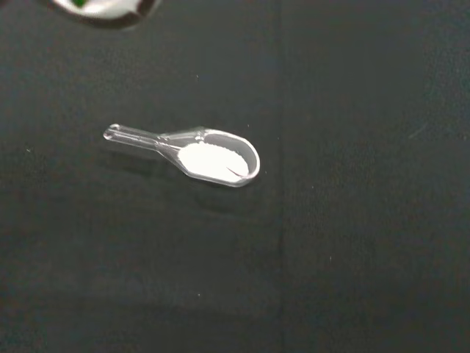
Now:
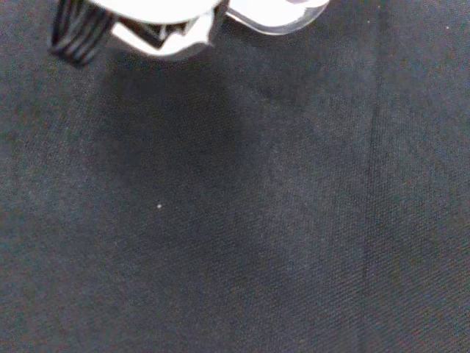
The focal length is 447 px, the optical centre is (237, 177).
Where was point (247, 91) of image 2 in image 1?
[227, 234]
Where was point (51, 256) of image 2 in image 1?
[163, 320]
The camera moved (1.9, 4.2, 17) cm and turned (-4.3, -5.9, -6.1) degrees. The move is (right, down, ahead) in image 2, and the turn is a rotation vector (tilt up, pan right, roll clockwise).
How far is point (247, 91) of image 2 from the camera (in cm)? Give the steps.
In image 1: (227, 234)
Lens distortion: small
With the camera's turn undone = (227, 234) rotated by (4.3, 5.9, 6.1) degrees = (269, 201)
Disparity in y = 201 - 91 = 110 px
Pixels from centre = 201 - 177 = 24 px
Depth = (focal length · move down - pixels from centre · move ahead) / disparity = (447 · 4.2 - 24 · 17) / 110 = (1877.4 - 408) / 110 = 1469.4 / 110 = 13.4 cm
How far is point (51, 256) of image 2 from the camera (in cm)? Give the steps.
In image 1: (163, 320)
Lens distortion: small
With the camera's turn undone = (163, 320) rotated by (4.3, 5.9, 6.1) degrees = (198, 276)
Disparity in x = 198 - 51 = 147 px
Pixels from centre = 198 - 237 = -39 px
Depth = (focal length · move right - pixels from centre · move ahead) / disparity = (447 · 1.9 - (-39) · 17) / 147 = (849.3 - (-663)) / 147 = 1512.3 / 147 = 10.3 cm
